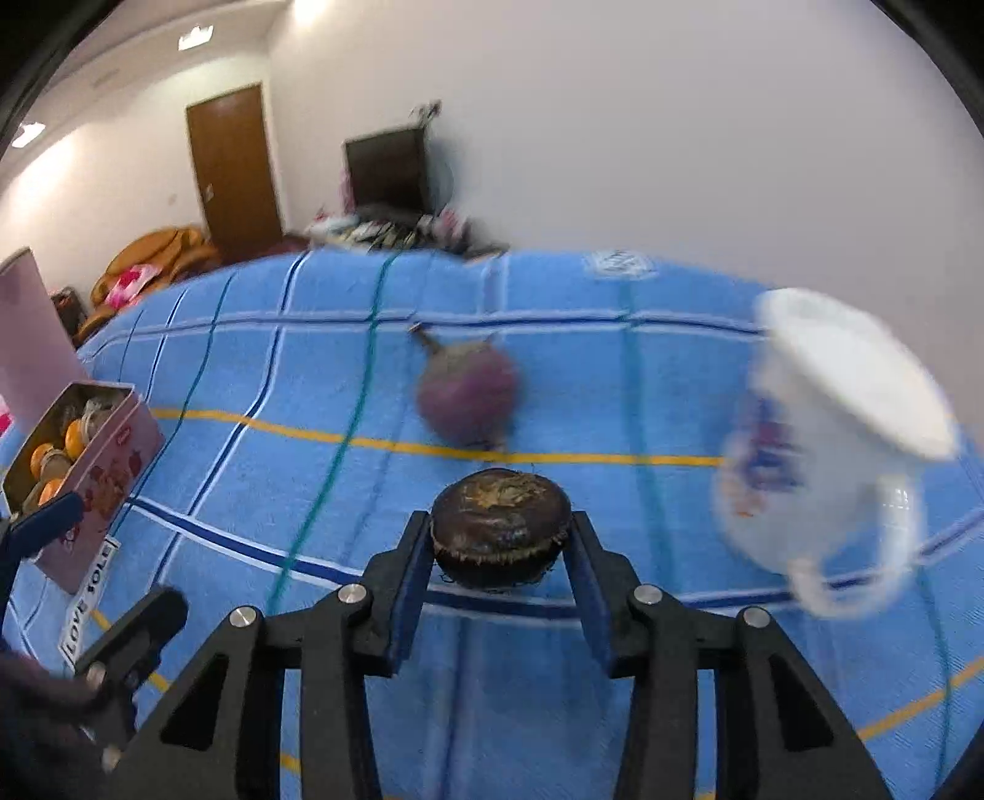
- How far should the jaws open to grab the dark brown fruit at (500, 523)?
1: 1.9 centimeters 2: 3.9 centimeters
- 2
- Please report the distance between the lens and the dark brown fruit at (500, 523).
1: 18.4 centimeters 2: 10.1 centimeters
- 2
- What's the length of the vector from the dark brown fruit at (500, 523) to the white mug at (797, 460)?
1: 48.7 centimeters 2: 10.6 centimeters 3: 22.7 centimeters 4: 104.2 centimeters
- 2
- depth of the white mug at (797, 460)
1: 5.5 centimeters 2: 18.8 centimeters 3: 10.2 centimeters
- 3
